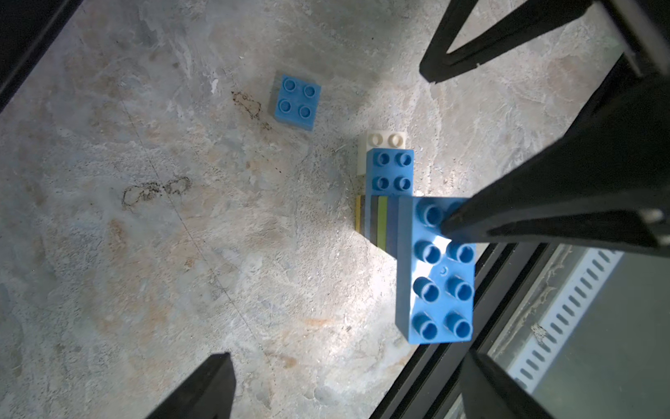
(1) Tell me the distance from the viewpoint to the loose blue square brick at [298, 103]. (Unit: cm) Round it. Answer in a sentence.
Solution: The picture puts the loose blue square brick at [298, 103] at a depth of 22 cm.
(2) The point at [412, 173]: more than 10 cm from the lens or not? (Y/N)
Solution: Y
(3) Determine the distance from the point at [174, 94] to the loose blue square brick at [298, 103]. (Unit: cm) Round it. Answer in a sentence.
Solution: The estimated distance from the loose blue square brick at [298, 103] to the point at [174, 94] is 10 cm.
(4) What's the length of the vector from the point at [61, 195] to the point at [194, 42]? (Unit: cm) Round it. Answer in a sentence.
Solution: The actual distance between the point at [61, 195] and the point at [194, 42] is close to 16 cm.
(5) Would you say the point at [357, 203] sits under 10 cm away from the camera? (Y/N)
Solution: N
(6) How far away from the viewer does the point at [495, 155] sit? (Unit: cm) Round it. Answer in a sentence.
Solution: The depth of the point at [495, 155] is 27 cm.
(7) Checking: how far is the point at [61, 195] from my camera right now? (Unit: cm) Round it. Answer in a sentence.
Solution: The depth of the point at [61, 195] is 23 cm.
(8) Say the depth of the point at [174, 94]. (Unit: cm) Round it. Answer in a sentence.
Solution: In this image, the depth of the point at [174, 94] is roughly 23 cm.
